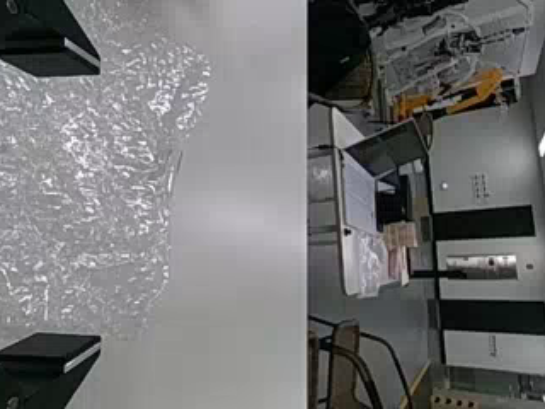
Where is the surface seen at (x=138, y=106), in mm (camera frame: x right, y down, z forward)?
(-105, -77, 291)

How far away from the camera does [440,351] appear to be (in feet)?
27.732

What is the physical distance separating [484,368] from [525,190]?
13.183ft

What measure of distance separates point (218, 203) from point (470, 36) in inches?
164.35

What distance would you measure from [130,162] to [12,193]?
0.081 meters

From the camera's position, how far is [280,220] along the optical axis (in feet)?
1.751

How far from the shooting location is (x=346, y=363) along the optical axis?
5.660ft

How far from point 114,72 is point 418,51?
17.168 feet

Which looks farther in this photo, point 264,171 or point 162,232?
point 264,171

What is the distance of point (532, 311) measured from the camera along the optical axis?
7.721 metres

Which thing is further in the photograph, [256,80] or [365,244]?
[365,244]

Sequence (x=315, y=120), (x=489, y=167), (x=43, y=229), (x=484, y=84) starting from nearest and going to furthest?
(x=43, y=229), (x=315, y=120), (x=484, y=84), (x=489, y=167)

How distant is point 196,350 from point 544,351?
972.9cm

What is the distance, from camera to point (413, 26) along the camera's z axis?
15.442 ft

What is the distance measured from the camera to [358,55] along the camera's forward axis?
1350 millimetres

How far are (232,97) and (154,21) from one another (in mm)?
132

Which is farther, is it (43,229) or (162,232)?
(162,232)

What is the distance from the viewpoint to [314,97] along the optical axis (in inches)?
50.53

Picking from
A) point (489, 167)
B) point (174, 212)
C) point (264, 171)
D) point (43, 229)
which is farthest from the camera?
point (489, 167)

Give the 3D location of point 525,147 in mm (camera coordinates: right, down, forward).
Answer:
(5282, -1196, 7607)

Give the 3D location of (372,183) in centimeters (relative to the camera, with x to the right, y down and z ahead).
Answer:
(39.4, -8.5, 146.2)

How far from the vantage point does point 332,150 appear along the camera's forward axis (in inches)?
45.52

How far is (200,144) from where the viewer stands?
1.287 ft
